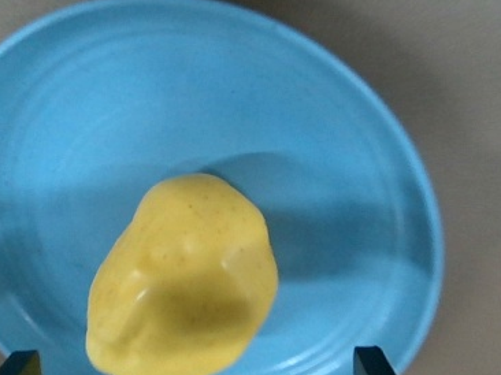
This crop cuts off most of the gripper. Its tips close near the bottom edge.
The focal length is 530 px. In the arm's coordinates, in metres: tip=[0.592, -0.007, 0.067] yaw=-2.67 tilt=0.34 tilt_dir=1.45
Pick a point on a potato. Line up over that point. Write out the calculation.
Potato: at (182, 300)
Spot straight below the gripper: (217, 304)
Offset right in the picture ≈ -0.012 m
Offset up in the picture ≈ 0.003 m
Picture right, in the arm's axes = (cos(yaw), sin(yaw)) = (cos(-2.67), sin(-2.67)) = (-0.891, -0.454)
Picture up, in the arm's axes = (-sin(yaw), cos(yaw)) = (0.454, -0.891)
Move = offset right · picture right + offset up · picture up = -0.012 · (-0.891, -0.454) + 0.003 · (0.454, -0.891) = (0.012, 0.003) m
New position = tip + move = (0.592, -0.007) + (0.012, 0.003) = (0.604, -0.004) m
Distance to move = √(0.012² + 0.003²) = 0.012 m
Lined up before moving (within 0.02 m)? 0.012 < 0.02, so yes
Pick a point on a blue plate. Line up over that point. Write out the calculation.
Blue plate: at (39, 151)
Spot straight below the gripper: (217, 304)
Offset right in the picture ≈ -0.081 m
Offset up in the picture ≈ 0.041 m
Picture right, in the arm's axes = (cos(yaw), sin(yaw)) = (cos(-2.67), sin(-2.67)) = (-0.891, -0.454)
Picture up, in the arm's axes = (-sin(yaw), cos(yaw)) = (0.454, -0.891)
Move = offset right · picture right + offset up · picture up = -0.081 · (-0.891, -0.454) + 0.041 · (0.454, -0.891) = (0.091, 0.000) m
New position = tip + move = (0.592, -0.007) + (0.091, 0.000) = (0.683, -0.007) m
Distance to move = √(0.091² + 0.000²) = 0.091 m
Lined up before moving (within 0.02 m)? 0.091 ≥ 0.02, so no
